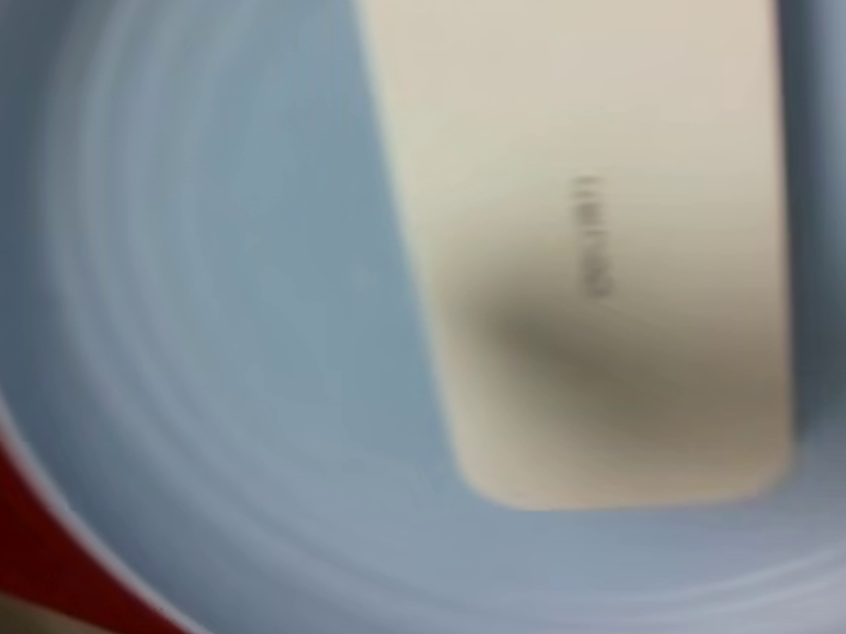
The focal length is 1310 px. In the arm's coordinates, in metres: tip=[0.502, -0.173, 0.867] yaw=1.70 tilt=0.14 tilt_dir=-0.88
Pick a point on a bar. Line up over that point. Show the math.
Bar: at (583, 148)
Where the gripper would land: (484, 115)
Offset right in the picture ≈ 0.015 m
Offset up in the picture ≈ -0.005 m
Picture right, in the arm's axes = (cos(yaw), sin(yaw)) = (cos(1.70), sin(1.70)) = (-0.129, 0.992)
Picture up, in the arm's axes = (-sin(yaw), cos(yaw)) = (-0.992, -0.129)
Move = offset right · picture right + offset up · picture up = 0.015 · (-0.129, 0.992) + (-0.005) · (-0.992, -0.129) = (0.003, 0.016) m
New position = tip + move = (0.502, -0.173) + (0.003, 0.016) = (0.505, -0.157) m
Length of the move = √(0.003² + 0.016²) = 0.016 m
Lined up before moving (within 0.02 m)? 0.016 < 0.02, so yes
